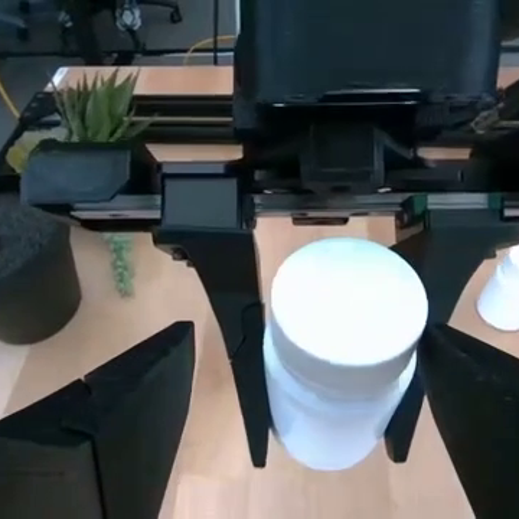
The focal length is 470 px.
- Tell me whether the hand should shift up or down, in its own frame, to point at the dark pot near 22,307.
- Down
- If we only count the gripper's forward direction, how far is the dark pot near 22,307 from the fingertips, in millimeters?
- 198 millimeters
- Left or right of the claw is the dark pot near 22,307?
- Left
